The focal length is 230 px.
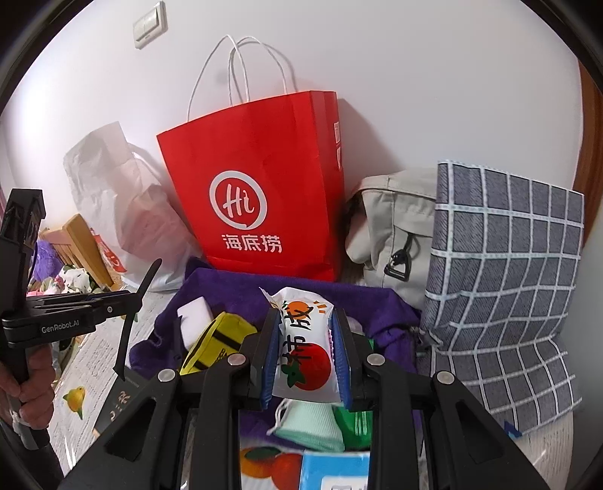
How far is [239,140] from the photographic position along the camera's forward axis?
0.752 ft

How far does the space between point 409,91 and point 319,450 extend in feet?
1.364

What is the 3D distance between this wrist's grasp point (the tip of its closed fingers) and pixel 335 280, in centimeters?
21.1

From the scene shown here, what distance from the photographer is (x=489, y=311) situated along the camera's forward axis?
194mm

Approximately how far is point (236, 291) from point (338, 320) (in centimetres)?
27.8

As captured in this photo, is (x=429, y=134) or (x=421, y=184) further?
(x=429, y=134)

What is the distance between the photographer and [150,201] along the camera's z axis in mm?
335

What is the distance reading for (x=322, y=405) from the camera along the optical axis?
17.4cm

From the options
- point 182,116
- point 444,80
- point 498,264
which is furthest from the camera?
point 182,116

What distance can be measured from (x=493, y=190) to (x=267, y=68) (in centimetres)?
32.9

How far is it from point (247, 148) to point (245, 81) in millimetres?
154

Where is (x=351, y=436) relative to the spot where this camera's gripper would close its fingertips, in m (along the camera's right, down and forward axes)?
(0.038, 0.119, 0.024)

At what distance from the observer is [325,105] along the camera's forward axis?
0.739ft

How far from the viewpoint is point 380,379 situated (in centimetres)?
6.6

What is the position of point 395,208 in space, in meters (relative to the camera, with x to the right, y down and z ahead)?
(0.102, -0.054, 0.246)

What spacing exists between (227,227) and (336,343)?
0.857 ft

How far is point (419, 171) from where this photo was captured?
23.2 cm

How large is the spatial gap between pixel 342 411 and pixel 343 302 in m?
0.157

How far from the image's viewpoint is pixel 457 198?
0.567 feet

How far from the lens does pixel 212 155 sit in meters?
0.247

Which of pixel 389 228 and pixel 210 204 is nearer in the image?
pixel 389 228

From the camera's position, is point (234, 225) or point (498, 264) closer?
point (498, 264)

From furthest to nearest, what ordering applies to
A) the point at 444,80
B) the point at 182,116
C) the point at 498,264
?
the point at 182,116, the point at 444,80, the point at 498,264

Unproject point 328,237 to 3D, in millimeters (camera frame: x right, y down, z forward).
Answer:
(27, -23, 287)

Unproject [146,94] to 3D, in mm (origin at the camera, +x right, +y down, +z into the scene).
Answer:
(-320, -324, 294)

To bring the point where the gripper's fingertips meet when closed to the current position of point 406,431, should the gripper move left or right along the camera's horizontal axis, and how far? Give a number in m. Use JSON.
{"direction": "right", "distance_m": 0.025}

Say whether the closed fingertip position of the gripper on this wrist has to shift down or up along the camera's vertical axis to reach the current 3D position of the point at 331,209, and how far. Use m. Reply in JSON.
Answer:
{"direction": "up", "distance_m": 0.093}
